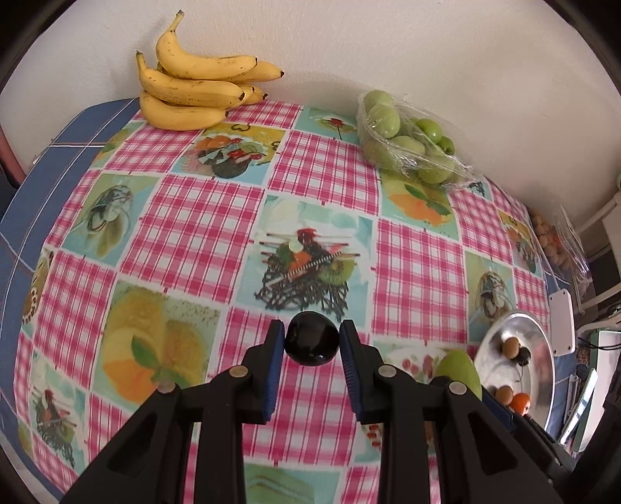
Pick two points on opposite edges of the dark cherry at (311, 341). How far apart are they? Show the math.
True size ~ 2.9 cm
Edges: (307, 365), (318, 312)
Size in the image = sqrt((318 - 307)**2 + (365 - 312)**2) = 54 px
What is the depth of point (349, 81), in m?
0.28
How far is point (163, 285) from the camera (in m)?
0.18
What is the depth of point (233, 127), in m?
0.28
